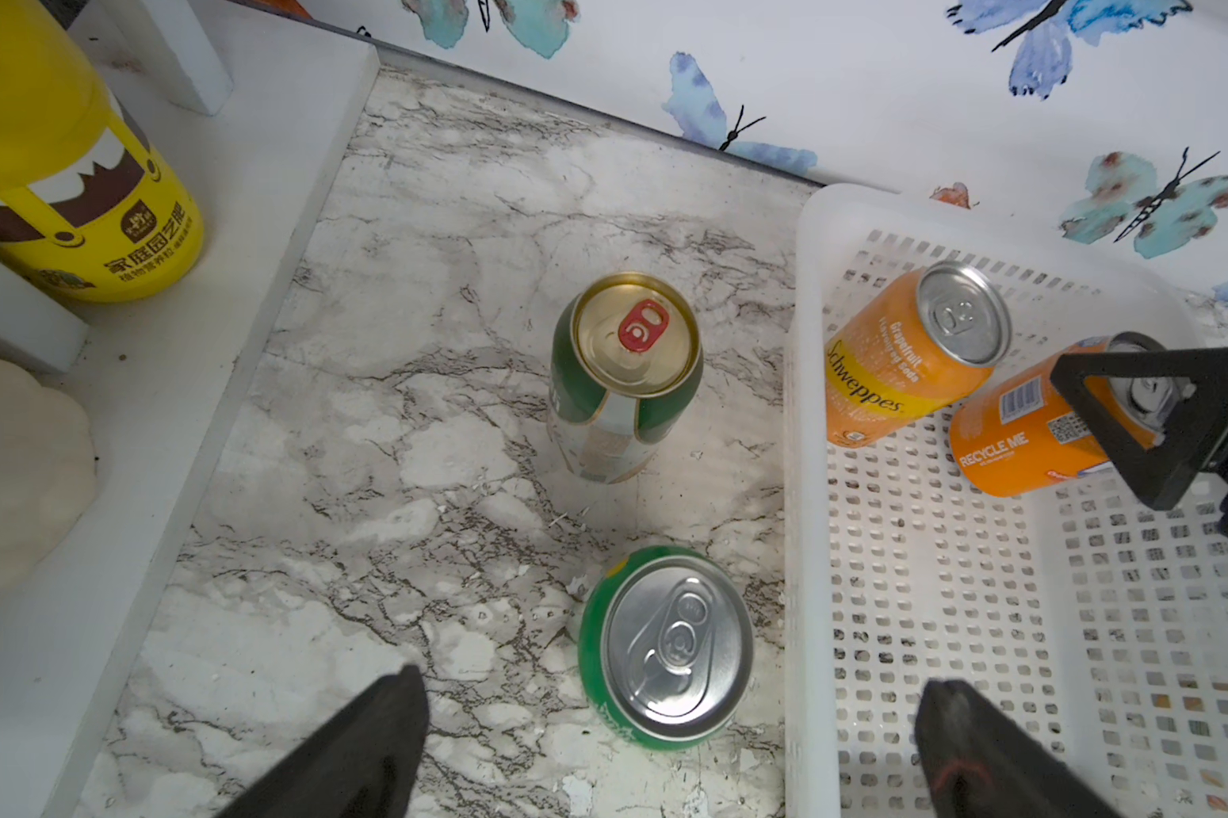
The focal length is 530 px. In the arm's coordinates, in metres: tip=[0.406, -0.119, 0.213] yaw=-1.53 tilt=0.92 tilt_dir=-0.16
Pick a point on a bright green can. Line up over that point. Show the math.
Bright green can: pixel (667, 650)
Where the gripper would land: (601, 685)
Offset right in the picture ≈ 0.021 m
Offset up in the picture ≈ 0.009 m
Picture right, in the arm's axes = (cos(yaw), sin(yaw)) = (cos(-1.53), sin(-1.53)) = (0.041, -0.999)
Picture up, in the arm's axes = (-sin(yaw), cos(yaw)) = (0.999, 0.041)
Move = offset right * picture right + offset up * picture up = 0.021 * (0.041, -0.999) + 0.009 * (0.999, 0.041) = (0.010, -0.021) m
Goal = tip + move = (0.406, -0.119) + (0.010, -0.021) = (0.416, -0.140) m
Distance to move = sqrt(0.010^2 + (-0.021)^2) = 0.023 m
Lined up already (within 0.02 m)? 0.023 >= 0.02, so no
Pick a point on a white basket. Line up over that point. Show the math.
White basket: pixel (808, 493)
Where the gripper would land: (601, 685)
Offset right in the picture ≈ 0.083 m
Offset up in the picture ≈ 0.066 m
Picture right, in the arm's axes = (cos(yaw), sin(yaw)) = (cos(-1.53), sin(-1.53)) = (0.041, -0.999)
Picture up, in the arm's axes = (-sin(yaw), cos(yaw)) = (0.999, 0.041)
Move = offset right * picture right + offset up * picture up = 0.083 * (0.041, -0.999) + 0.066 * (0.999, 0.041) = (0.069, -0.080) m
Goal = tip + move = (0.406, -0.119) + (0.069, -0.080) = (0.475, -0.199) m
Distance to move = sqrt(0.069^2 + (-0.080)^2) = 0.106 m
Lined up already (within 0.02 m)? 0.106 >= 0.02, so no
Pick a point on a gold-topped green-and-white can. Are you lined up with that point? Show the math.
Gold-topped green-and-white can: pixel (625, 376)
Where the gripper would land: (601, 685)
Offset right in the picture ≈ 0.003 m
Offset up in the picture ≈ 0.101 m
Picture right, in the arm's axes = (cos(yaw), sin(yaw)) = (cos(-1.53), sin(-1.53)) = (0.041, -0.999)
Picture up, in the arm's axes = (-sin(yaw), cos(yaw)) = (0.999, 0.041)
Move = offset right * picture right + offset up * picture up = 0.003 * (0.041, -0.999) + 0.101 * (0.999, 0.041) = (0.101, 0.001) m
Goal = tip + move = (0.406, -0.119) + (0.101, 0.001) = (0.507, -0.118) m
Distance to move = sqrt(0.101^2 + 0.001^2) = 0.101 m
Lined up (within 0.02 m)? 0.101 >= 0.02, so no
